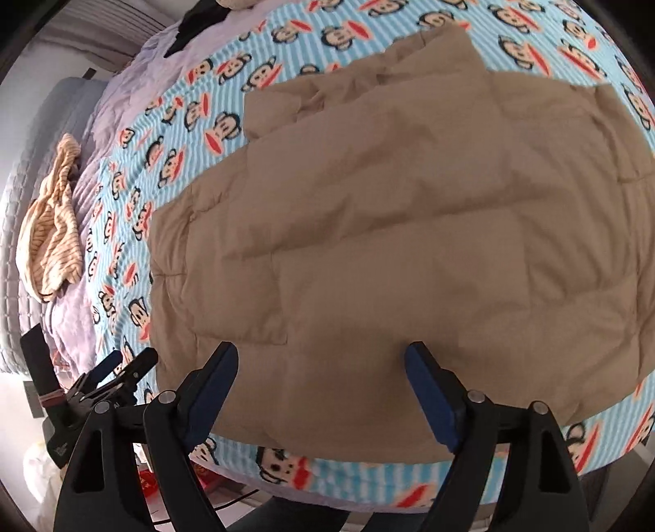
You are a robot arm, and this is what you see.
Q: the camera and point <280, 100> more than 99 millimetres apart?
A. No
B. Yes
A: B
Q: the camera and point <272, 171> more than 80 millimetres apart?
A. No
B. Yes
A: B
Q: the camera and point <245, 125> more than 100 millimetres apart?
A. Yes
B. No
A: A
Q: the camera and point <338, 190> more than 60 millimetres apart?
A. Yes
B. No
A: A
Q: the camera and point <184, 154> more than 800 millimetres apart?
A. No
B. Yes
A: A
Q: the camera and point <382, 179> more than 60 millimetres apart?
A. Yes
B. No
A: A
